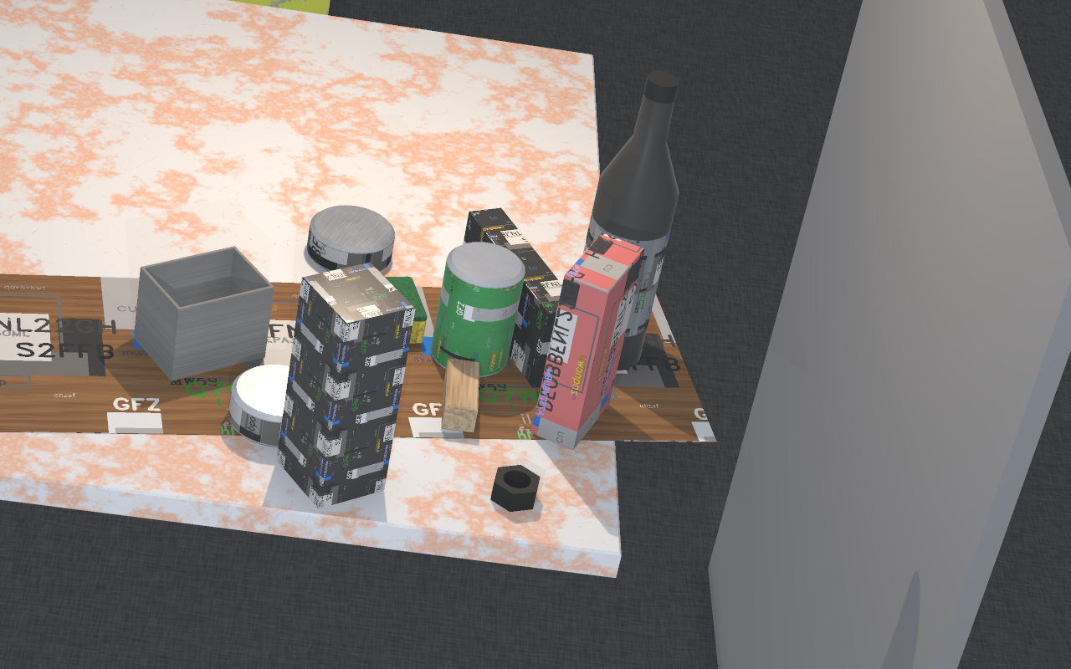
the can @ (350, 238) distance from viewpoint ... 2.41 meters
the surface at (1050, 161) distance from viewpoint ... 2.09 meters
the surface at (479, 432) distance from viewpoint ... 2.24 meters
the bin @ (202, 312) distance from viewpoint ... 2.20 meters
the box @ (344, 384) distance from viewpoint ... 2.04 meters
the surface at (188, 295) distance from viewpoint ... 2.27 meters
